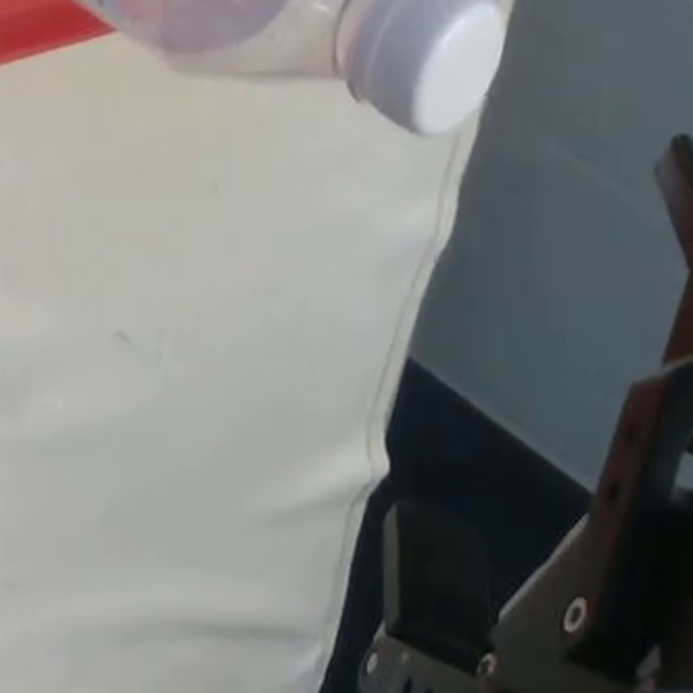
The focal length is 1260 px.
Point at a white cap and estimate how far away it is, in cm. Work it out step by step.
Location: (418, 57)
Edge pixels: (341, 65), (497, 65)
Size in pixels = 497 - 341 = 156 px
Physical size: about 3.5 cm
Depth = focal length * physical size / size in pixels = 1260 * 3.5 / 156 = 28.3 cm
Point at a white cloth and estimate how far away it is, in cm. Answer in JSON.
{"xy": [76, 307], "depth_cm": 59.7}
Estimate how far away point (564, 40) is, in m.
1.247
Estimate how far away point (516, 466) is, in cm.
155.3
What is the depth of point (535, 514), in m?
1.526
